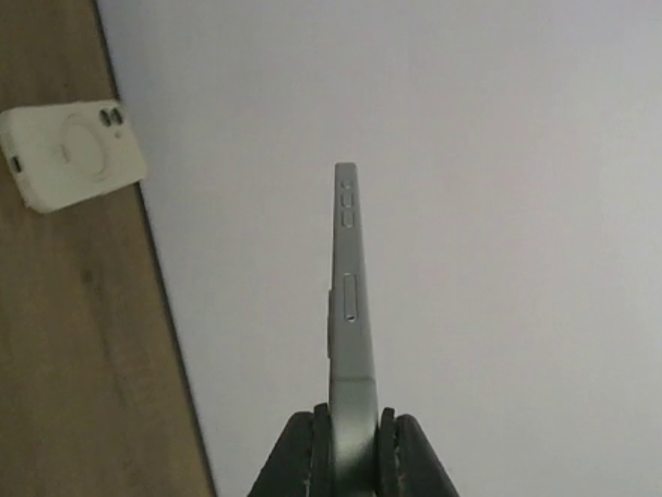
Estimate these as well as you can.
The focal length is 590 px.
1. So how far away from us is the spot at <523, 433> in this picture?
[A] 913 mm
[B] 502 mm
[B] 502 mm
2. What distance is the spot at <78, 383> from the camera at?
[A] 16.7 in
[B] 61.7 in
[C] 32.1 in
[A] 16.7 in
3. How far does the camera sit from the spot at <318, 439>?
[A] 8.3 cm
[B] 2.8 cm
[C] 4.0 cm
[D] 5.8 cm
[A] 8.3 cm
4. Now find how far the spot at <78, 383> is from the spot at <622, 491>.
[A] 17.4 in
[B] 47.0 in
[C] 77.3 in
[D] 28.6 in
[A] 17.4 in
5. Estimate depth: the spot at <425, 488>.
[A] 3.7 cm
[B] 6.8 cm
[B] 6.8 cm
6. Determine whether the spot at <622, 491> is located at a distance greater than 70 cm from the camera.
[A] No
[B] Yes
[A] No
